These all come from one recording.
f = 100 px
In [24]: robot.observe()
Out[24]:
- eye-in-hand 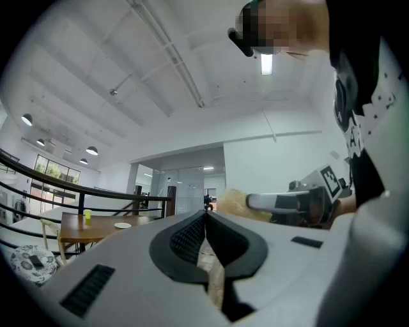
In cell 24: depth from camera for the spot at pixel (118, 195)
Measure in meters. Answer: That's 1.0m.
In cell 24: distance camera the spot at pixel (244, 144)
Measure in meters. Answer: That's 1.9m.
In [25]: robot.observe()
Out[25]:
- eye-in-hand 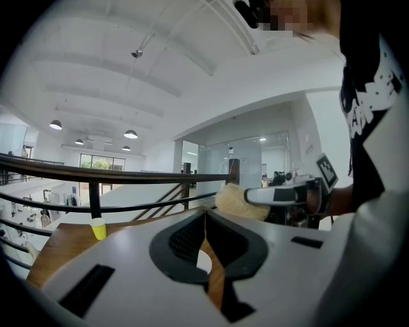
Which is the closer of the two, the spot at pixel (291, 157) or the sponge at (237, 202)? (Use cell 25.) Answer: Looks like the sponge at (237, 202).
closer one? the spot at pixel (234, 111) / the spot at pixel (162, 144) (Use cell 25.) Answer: The spot at pixel (234, 111), I think.
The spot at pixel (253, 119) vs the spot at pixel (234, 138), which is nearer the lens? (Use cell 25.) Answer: The spot at pixel (253, 119), I think.
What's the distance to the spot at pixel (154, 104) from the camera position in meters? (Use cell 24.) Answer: Its depth is about 2.7m.
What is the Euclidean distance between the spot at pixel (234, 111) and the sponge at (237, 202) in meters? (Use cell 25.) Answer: Around 1.9m.
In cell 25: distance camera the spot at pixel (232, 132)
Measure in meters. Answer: 3.5m or so.
